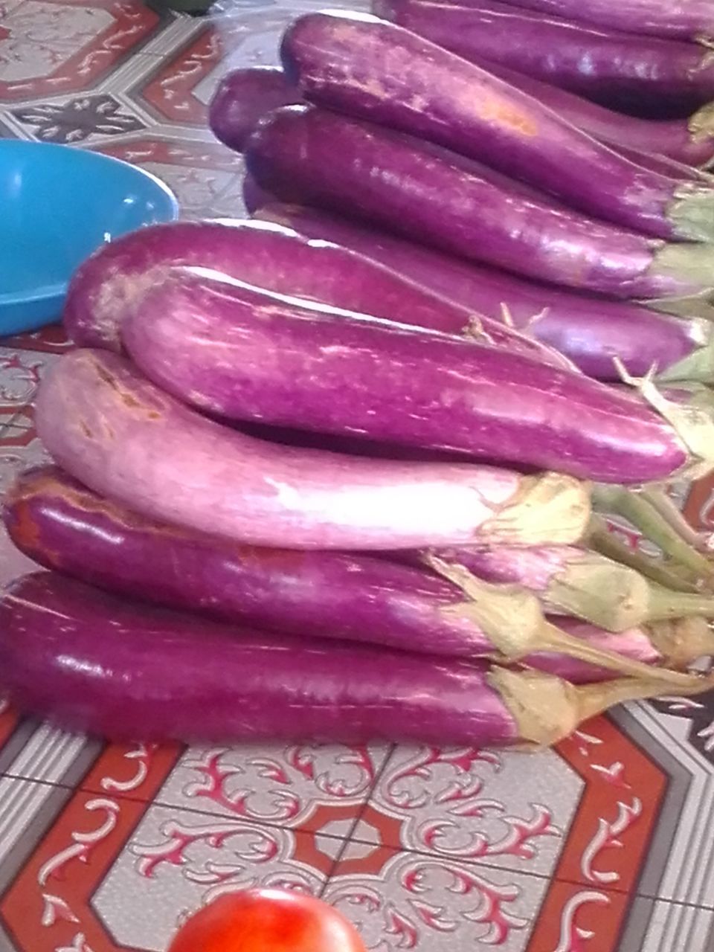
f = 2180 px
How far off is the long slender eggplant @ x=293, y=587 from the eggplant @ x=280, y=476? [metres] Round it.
roughly 0.05 metres

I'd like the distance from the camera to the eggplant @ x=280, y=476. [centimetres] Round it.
I'd say 76 centimetres.

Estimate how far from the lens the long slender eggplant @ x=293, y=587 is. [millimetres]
I'd say 779 millimetres.

